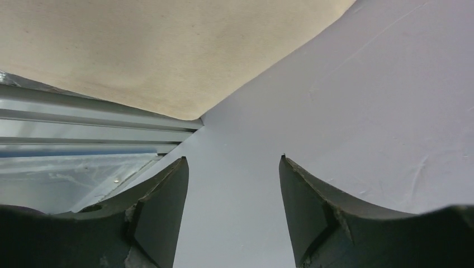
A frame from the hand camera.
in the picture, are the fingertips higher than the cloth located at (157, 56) No.
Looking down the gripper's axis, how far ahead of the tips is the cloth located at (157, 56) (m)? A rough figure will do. It's 0.06 metres.
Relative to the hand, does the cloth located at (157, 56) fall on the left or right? I'd say left.
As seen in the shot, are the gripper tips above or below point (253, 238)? The gripper tips appear above point (253, 238) in the shot.
